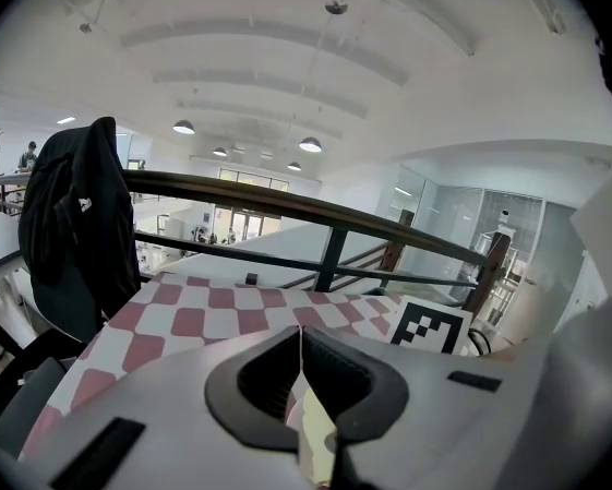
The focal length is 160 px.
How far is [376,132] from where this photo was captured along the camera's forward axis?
3059mm

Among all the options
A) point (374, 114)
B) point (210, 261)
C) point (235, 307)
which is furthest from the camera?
point (374, 114)

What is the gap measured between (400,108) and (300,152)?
3.746 meters

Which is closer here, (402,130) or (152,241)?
(152,241)

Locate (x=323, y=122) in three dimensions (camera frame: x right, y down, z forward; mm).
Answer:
(513, -3474, 4059)

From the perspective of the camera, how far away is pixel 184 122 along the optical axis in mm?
2682

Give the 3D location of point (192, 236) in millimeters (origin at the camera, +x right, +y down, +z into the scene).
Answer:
(-4462, -362, 5690)

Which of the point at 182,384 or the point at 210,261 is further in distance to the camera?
the point at 210,261

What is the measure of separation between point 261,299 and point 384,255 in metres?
2.329

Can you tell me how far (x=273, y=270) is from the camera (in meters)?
2.149

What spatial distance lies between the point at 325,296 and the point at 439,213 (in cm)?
447.7

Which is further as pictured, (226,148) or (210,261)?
(226,148)

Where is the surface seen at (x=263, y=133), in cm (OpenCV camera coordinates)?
(-137.6, -368.4, 474.2)

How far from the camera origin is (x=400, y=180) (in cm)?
336.1

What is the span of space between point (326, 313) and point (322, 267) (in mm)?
203

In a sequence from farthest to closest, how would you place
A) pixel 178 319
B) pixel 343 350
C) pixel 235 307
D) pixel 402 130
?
pixel 402 130 → pixel 235 307 → pixel 178 319 → pixel 343 350

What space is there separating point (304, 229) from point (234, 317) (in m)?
1.761

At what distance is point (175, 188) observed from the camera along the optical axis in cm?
40.9

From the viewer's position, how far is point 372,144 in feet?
10.549

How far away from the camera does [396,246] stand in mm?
2283

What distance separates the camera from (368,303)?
0.520 metres

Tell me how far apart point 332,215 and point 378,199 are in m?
3.095

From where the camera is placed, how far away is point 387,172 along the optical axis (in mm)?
3018
